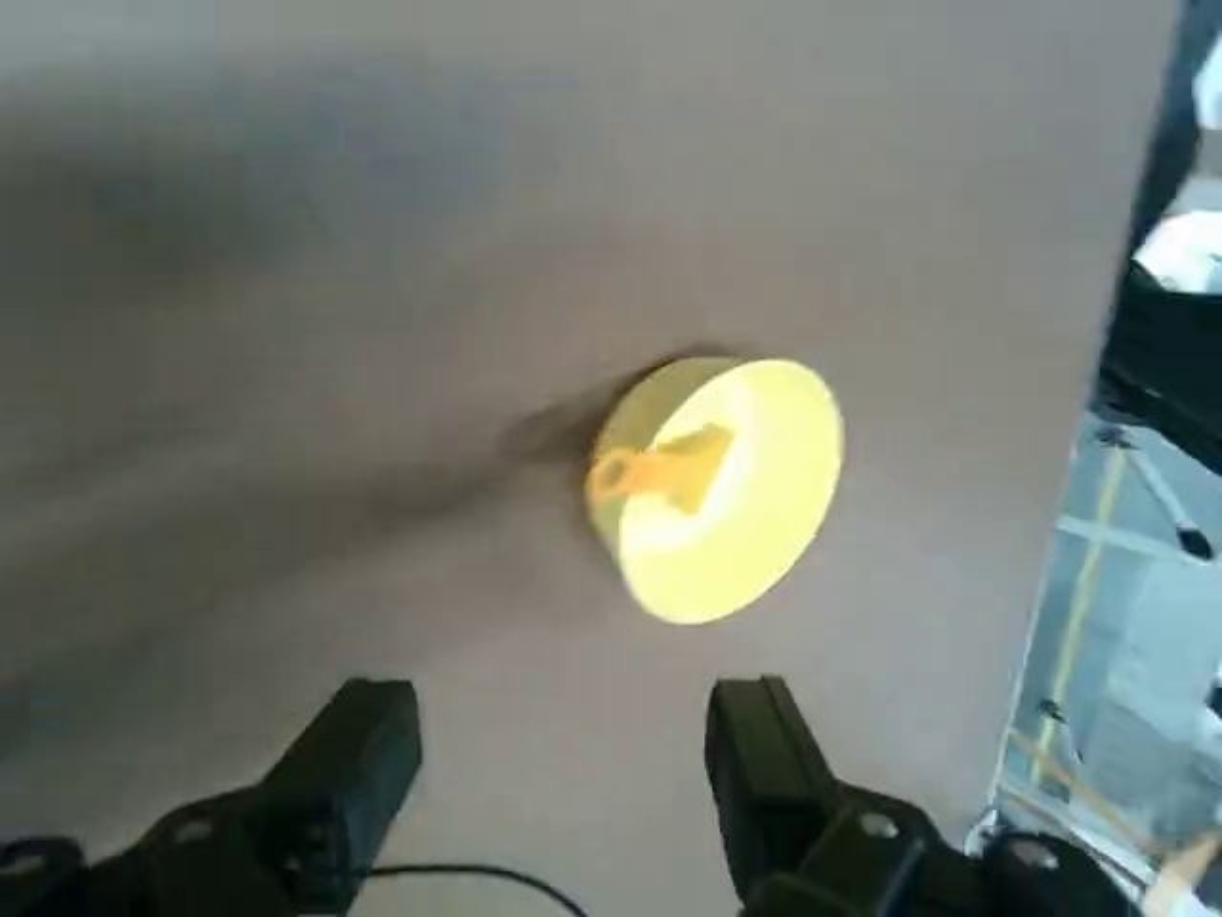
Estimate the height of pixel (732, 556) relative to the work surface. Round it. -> 3 centimeters
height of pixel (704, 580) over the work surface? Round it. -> 3 centimeters
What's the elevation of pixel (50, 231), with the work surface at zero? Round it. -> 0 centimeters
